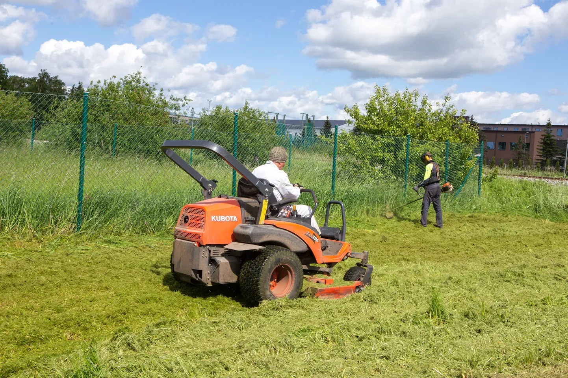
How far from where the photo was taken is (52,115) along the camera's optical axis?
7801 mm

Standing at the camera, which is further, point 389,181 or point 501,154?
point 501,154

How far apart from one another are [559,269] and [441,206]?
20.5 ft

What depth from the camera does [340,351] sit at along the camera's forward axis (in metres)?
3.81

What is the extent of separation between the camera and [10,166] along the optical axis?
7.63m

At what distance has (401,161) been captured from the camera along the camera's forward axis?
13656 mm

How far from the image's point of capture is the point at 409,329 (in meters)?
4.21

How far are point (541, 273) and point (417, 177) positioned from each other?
7.83m

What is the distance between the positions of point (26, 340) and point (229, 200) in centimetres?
226

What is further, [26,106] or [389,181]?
[389,181]

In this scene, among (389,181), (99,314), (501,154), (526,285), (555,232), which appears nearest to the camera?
(99,314)

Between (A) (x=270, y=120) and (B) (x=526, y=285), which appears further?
(A) (x=270, y=120)

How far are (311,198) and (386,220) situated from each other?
6.57 ft

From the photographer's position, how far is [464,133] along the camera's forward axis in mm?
16109

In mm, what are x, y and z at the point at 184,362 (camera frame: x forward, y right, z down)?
(3510, -677, 1186)

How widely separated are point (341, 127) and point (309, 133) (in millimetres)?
1803

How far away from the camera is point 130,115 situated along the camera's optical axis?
896 centimetres

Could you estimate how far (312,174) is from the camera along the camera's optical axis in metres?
11.4

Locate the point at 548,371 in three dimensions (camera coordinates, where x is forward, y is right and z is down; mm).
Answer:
(3518, 1805, 1250)

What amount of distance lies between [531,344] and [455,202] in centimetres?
1086

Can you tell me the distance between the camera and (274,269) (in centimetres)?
503

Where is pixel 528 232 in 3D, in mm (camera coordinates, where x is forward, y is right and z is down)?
(10961, 5190, 922)

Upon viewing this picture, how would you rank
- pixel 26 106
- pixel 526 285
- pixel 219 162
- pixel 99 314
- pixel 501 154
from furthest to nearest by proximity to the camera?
pixel 501 154 > pixel 219 162 > pixel 26 106 > pixel 526 285 > pixel 99 314
